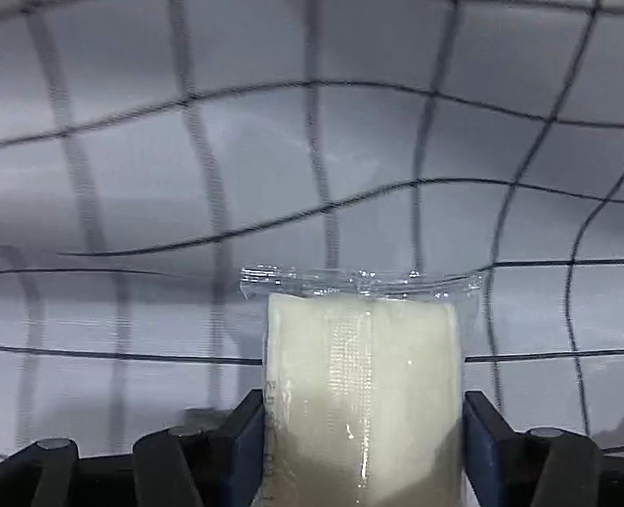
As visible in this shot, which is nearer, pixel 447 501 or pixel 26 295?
pixel 447 501

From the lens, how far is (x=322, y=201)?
0.192 meters

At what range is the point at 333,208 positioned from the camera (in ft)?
0.641

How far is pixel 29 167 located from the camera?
15.3 cm

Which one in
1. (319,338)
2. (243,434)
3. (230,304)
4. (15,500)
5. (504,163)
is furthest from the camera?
(230,304)

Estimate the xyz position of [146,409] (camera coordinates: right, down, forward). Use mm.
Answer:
(-61, 56, 210)

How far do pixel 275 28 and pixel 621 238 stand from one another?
0.170 m

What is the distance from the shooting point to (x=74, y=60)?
150 mm

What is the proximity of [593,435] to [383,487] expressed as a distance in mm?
128

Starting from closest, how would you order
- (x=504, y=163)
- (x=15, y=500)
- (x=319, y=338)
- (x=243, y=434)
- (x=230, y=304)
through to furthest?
1. (x=15, y=500)
2. (x=243, y=434)
3. (x=319, y=338)
4. (x=504, y=163)
5. (x=230, y=304)

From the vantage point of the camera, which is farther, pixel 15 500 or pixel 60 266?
pixel 60 266

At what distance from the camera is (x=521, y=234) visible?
229mm

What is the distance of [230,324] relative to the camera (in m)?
0.225

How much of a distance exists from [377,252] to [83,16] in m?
0.125

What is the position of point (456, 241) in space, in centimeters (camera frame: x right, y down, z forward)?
(5.4, -0.5, 22.3)

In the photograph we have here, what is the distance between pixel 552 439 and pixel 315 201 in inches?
4.48

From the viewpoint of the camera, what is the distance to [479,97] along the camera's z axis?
17.6 centimetres

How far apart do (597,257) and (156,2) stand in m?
0.202

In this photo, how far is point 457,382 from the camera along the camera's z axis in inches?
5.50

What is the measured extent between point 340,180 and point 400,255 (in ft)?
0.136

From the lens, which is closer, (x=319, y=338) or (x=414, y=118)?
(x=319, y=338)

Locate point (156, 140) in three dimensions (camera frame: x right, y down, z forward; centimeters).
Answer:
(-4.4, -3.2, 16.4)

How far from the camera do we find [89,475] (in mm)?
94
